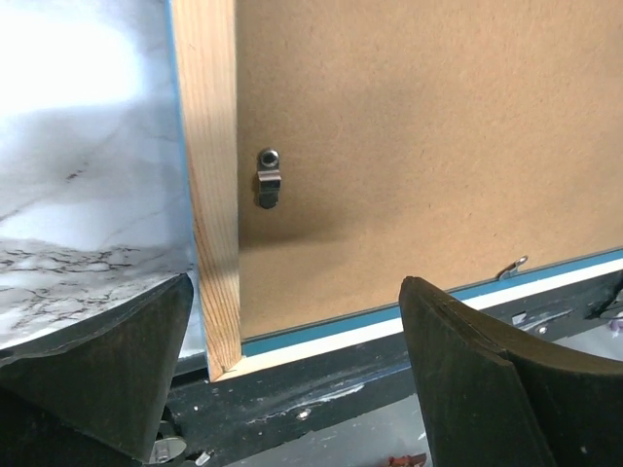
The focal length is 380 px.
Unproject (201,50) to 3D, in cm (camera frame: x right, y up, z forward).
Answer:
(-2.8, 4.7, 9.4)

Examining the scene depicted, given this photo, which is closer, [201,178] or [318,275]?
[201,178]

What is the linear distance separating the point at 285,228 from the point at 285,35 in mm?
71

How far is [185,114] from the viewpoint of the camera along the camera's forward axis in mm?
102

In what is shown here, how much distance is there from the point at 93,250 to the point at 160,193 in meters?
0.033

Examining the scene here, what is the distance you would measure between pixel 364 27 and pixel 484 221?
0.128 metres

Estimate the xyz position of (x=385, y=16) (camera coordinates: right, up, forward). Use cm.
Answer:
(2.2, 6.9, 11.7)

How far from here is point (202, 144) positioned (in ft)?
0.360

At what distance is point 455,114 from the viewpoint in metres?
0.152

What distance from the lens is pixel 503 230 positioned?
215 millimetres

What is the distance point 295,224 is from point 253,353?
0.240 feet

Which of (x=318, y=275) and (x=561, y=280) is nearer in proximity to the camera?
(x=318, y=275)

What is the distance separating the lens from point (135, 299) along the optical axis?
0.113 meters

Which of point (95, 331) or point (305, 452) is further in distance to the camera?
point (305, 452)

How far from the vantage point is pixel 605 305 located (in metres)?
0.381

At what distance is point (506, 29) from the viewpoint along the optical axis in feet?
0.448

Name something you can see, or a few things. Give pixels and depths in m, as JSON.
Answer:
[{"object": "board", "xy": [419, 146], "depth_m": 0.154}, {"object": "metal clip", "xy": [270, 177], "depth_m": 0.132}]

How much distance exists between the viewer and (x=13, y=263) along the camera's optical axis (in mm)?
128
